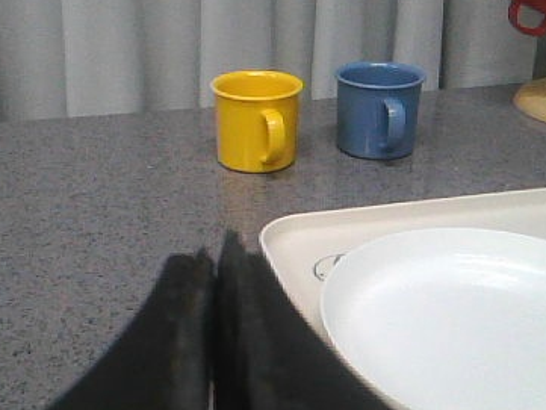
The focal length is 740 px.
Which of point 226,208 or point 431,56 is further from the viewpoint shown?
point 431,56

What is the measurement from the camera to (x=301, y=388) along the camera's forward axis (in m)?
0.08

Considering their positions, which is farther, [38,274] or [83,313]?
[38,274]

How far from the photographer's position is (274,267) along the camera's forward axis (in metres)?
0.48

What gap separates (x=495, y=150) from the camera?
68.3cm

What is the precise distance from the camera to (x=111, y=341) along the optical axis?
1.347ft

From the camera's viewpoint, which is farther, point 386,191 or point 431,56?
point 431,56

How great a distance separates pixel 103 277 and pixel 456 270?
0.729 ft

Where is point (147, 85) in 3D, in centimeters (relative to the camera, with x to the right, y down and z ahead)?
(-13.2, -12.6, 76.9)

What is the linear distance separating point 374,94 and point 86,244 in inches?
10.66

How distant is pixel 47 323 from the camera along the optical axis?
0.43 m

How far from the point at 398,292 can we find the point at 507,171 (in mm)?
228

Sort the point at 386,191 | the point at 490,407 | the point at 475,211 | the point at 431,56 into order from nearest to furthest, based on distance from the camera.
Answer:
the point at 490,407
the point at 475,211
the point at 386,191
the point at 431,56

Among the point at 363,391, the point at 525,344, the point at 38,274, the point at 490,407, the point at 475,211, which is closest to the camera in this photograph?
the point at 363,391

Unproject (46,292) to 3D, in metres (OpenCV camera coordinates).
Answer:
(-0.139, 0.054, 0.453)

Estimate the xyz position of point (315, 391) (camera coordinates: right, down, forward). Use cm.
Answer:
(0.4, 1.9, 7.8)

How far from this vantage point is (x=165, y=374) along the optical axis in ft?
0.26

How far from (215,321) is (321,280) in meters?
0.37

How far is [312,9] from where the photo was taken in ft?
2.54

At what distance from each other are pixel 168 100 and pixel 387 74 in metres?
0.24

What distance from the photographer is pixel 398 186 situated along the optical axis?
0.61m

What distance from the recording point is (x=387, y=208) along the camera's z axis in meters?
0.54

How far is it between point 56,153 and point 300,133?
0.23 meters
